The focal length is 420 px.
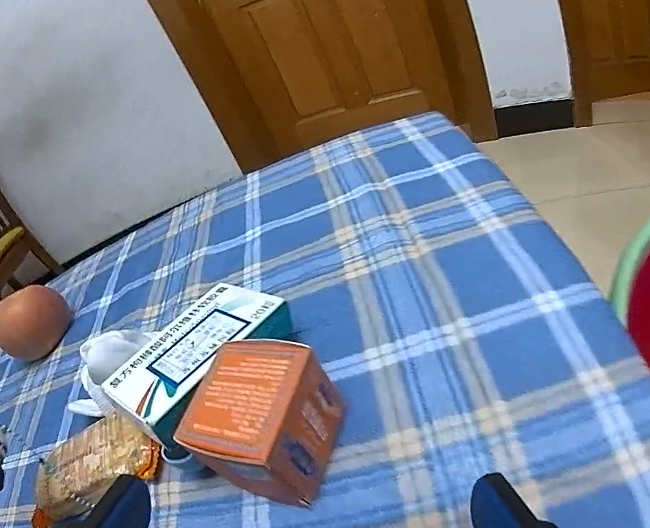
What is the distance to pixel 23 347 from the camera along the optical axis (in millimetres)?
297

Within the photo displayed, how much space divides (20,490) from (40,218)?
1.819 metres

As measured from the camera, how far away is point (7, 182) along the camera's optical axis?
1.479 metres

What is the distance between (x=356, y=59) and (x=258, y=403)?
1.660 m

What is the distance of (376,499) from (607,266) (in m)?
1.015

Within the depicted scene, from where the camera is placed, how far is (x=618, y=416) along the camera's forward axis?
0.127m

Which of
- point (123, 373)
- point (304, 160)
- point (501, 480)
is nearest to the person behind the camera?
point (501, 480)

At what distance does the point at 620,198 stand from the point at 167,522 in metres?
1.373

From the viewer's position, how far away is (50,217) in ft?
5.317

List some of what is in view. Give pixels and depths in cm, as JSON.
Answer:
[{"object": "orange box", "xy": [267, 424], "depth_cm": 13.0}, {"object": "blue plaid tablecloth", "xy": [376, 270], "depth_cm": 23.8}]

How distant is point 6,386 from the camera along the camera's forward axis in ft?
1.038

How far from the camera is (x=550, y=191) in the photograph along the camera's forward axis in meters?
1.173

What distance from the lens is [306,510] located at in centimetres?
14.4

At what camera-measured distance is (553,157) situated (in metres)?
1.304

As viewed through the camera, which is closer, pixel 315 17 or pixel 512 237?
pixel 512 237

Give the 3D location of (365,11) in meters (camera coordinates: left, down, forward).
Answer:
(-0.161, -0.993, 1.414)

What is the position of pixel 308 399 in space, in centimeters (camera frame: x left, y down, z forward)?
(0.6, 4.9, 14.6)

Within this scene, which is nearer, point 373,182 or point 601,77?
point 373,182
